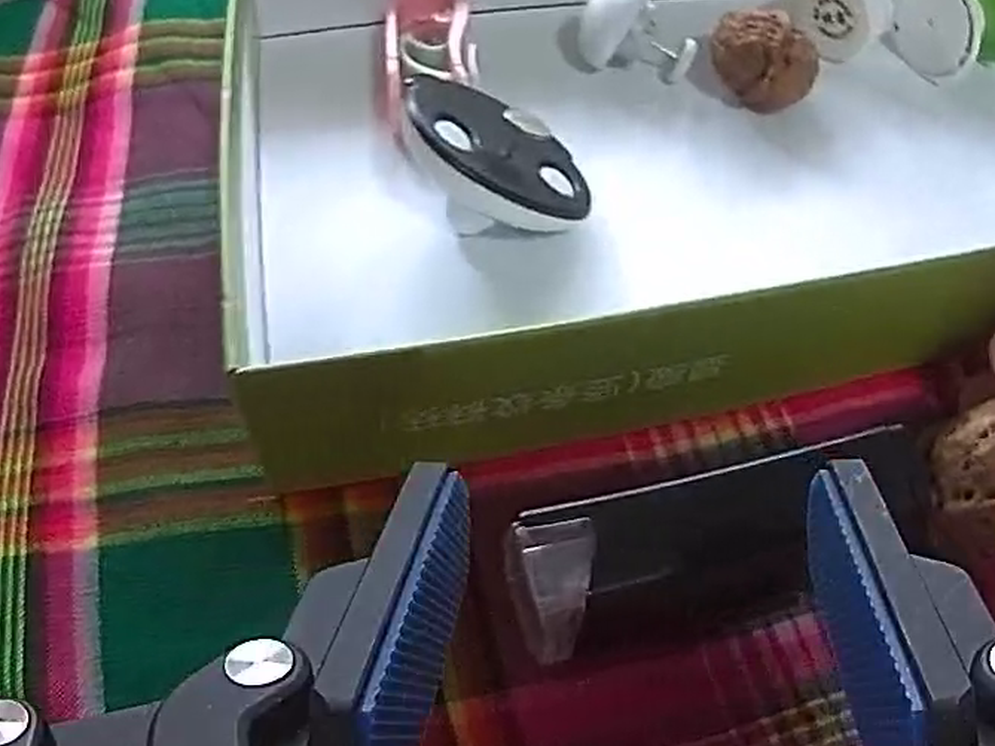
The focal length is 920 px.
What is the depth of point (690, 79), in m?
0.247
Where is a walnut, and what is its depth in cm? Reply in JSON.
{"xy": [765, 57], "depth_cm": 22.7}
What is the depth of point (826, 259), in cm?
20.7
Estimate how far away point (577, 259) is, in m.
0.197
